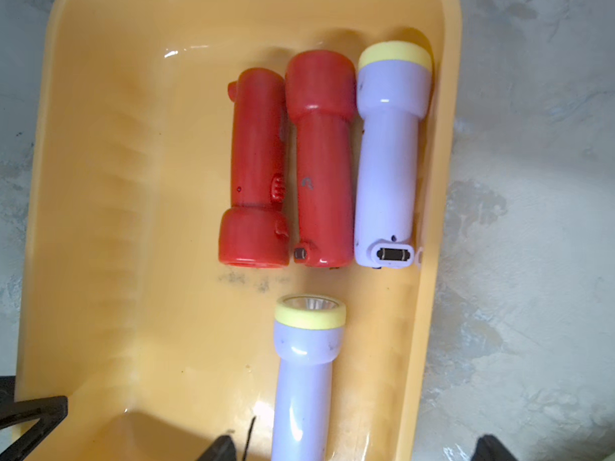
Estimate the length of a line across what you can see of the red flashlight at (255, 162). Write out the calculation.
True span ≈ 12.2 cm
Endpoints: (253, 267), (258, 68)
Apparent span = √((258 - 253)² + (267 - 68)²) = 199 px
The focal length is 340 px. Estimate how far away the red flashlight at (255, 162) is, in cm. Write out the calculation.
Depth = focal length × true span / apparent span = 340 × 12.2 / 199 = 20.8 cm
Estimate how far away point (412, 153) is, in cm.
19.8
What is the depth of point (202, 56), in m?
0.268
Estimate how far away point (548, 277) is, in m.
0.219
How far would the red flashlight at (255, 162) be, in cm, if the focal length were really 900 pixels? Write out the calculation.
Depth = focal length × true span / apparent span = 900 × 12.2 / 199 = 55.2 cm
